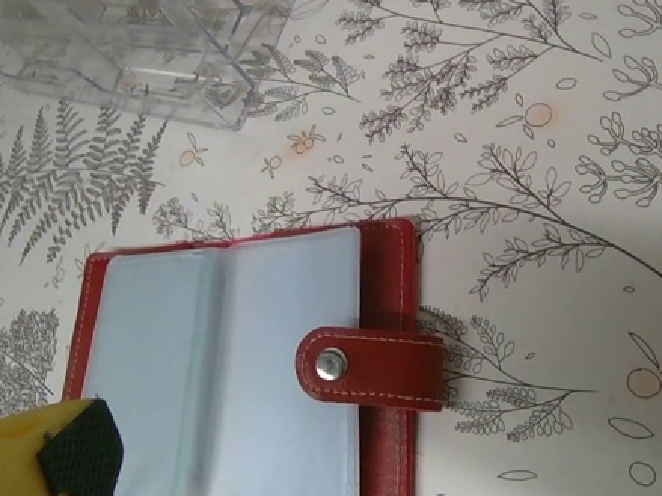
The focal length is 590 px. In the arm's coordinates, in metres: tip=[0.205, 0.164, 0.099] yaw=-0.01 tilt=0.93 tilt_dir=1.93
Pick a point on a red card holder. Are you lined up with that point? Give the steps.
Red card holder: pixel (394, 364)
Going straight down, the gripper lands at: (543, 433)
Gap right in the image ≈ -0.035 m
Gap up in the image ≈ 0.020 m
Image right, in the arm's axes = (cos(yaw), sin(yaw)) = (cos(-0.01), sin(-0.01)) = (1.000, -0.010)
Image up, in the arm's axes = (-sin(yaw), cos(yaw)) = (0.010, 1.000)
Move = gap right × image right + gap up × image up = -0.035 × (1.000, -0.010) + 0.020 × (0.010, 1.000) = (-0.035, 0.020) m
Goal = tip + move = (0.205, 0.164) + (-0.035, 0.020) = (0.170, 0.184) m
Length of the move = √((-0.035)² + 0.020²) = 0.040 m
Lined up (within 0.02 m)? 0.040 ≥ 0.02, so no
